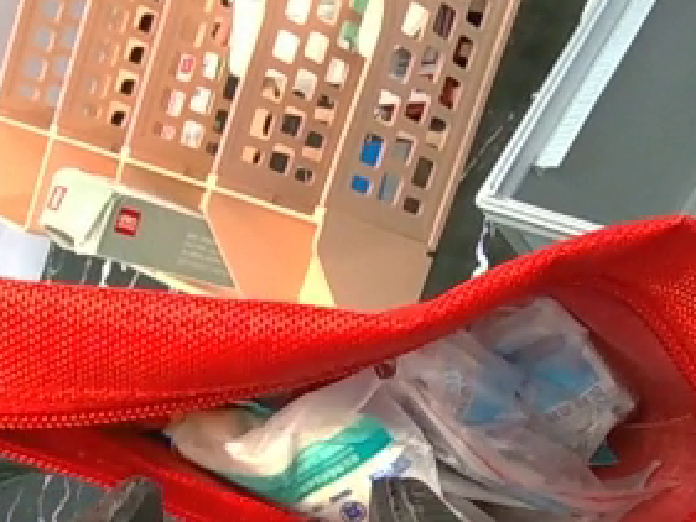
depth reading for point 625,473	21.1 centimetres
point 323,461 z-depth	17.9 centimetres
point 575,468 → point 323,461 length	6.0 centimetres
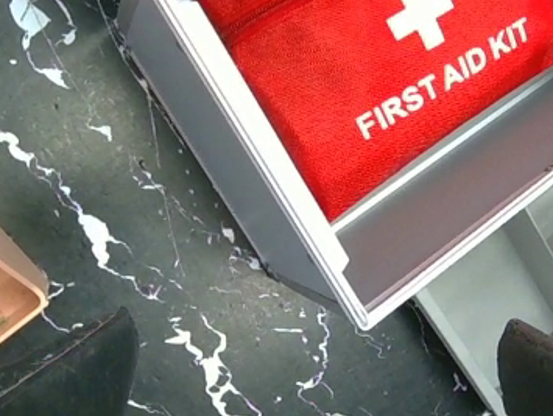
depth reading for point 165,303	33.0 centimetres
point 170,284 z-depth	33.0 centimetres
point 503,116 → point 170,284 length	21.7 centimetres
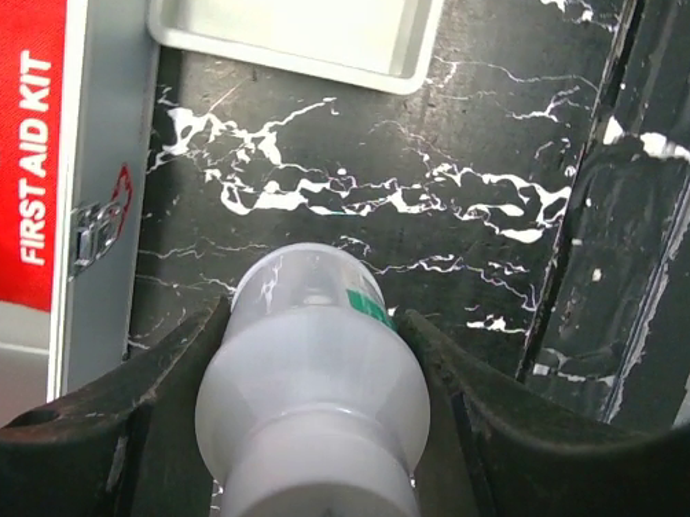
depth reading for point 129,462	6.6 centimetres
point 444,457 z-depth	8.6 centimetres
point 129,462 → point 444,457 length	4.7 centimetres
